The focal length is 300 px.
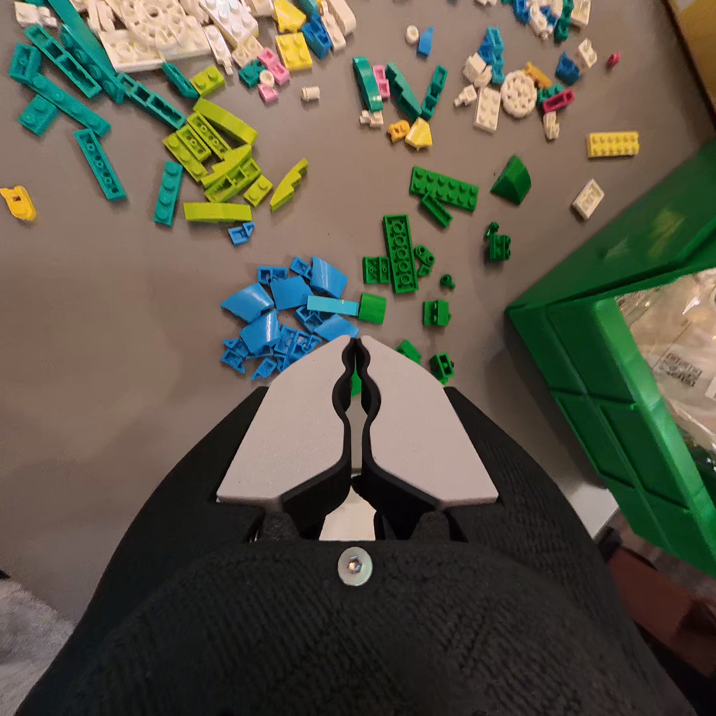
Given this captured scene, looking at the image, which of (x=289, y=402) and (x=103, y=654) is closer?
(x=103, y=654)

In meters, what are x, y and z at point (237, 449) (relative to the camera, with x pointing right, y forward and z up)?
(-0.030, 0.075, -0.023)

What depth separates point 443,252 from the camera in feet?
0.664

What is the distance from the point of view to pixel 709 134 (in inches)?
10.28

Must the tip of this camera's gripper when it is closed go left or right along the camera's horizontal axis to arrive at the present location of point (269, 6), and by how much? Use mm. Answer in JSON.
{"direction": "left", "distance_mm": 46}

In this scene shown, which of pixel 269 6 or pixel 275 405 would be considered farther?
pixel 269 6

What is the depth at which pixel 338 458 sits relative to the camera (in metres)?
0.073

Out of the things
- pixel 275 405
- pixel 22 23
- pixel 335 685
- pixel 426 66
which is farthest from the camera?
pixel 426 66

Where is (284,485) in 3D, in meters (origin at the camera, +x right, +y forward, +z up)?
(-0.016, 0.067, -0.028)

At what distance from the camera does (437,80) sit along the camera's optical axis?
19.1cm

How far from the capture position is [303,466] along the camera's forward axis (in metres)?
0.071

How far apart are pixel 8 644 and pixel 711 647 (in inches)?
72.92

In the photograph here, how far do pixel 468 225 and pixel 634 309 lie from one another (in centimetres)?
11.2

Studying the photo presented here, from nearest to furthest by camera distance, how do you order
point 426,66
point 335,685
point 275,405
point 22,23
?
1. point 335,685
2. point 275,405
3. point 22,23
4. point 426,66

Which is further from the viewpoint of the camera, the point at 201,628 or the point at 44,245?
the point at 44,245

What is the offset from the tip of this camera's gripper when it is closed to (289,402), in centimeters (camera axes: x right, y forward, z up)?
(-2.0, -5.4, -2.2)

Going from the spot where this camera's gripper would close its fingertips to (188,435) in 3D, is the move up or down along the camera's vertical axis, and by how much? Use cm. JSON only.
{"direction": "down", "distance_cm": 5.1}

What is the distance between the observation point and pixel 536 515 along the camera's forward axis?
2.40 inches

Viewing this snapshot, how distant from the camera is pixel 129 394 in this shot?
0.159m

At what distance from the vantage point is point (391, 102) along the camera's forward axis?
0.188 meters

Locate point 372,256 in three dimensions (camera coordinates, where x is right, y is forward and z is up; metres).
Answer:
(0.009, 0.190, 0.065)

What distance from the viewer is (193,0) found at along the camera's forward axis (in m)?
0.151

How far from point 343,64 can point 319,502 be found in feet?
0.770

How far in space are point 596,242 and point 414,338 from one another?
15.0 cm

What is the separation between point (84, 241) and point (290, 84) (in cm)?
14.1

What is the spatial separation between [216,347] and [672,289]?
0.267m

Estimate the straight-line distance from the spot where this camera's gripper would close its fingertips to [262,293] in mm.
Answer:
64
